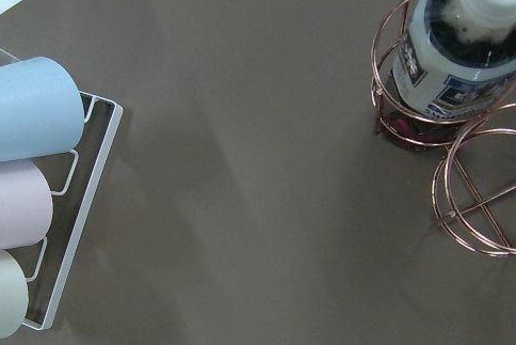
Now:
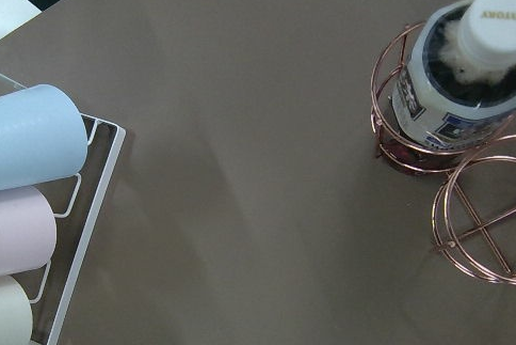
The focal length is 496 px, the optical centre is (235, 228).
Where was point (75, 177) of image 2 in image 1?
[71, 154]
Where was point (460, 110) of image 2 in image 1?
[461, 72]
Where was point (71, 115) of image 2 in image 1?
[69, 88]
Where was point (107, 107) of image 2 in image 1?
[104, 84]
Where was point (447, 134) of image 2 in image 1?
[448, 99]
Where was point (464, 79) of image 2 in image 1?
[466, 39]
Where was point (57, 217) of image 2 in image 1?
[53, 194]
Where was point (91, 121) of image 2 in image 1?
[88, 98]
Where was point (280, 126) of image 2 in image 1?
[280, 103]
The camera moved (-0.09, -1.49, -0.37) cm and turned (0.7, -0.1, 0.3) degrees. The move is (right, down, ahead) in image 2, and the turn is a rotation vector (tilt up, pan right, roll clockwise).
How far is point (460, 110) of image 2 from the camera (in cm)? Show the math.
Same point in image 1: (461, 72)
Lens distortion: small
Without the rotation = (461, 72) rotated by (-0.7, 0.1, -0.3) degrees = (460, 77)
Shift in y = 77 − 110 = -33 px
Pixels from centre = 77 − 228 = -151 px
Depth = (focal length × move down − pixels from centre × move ahead) ÷ shift = (496 × (-1.49) − (-151) × (-0.37)) ÷ (-33) = (-739.04 − 55.87) ÷ (-33) = -794.91 ÷ (-33) = 24.1 cm
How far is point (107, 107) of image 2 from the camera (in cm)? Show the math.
Same point in image 1: (104, 84)
Lens distortion: small
Without the rotation = (104, 84) rotated by (-0.7, 0.1, -0.3) degrees = (105, 91)
Shift in y = 91 − 107 = -16 px
Pixels from centre = 91 − 228 = -137 px
Depth = (focal length × move down − pixels from centre × move ahead) ÷ shift = (496 × (-1.49) − (-137) × (-0.37)) ÷ (-16) = (-739.04 − 50.69) ÷ (-16) = -789.73 ÷ (-16) = 49.4 cm
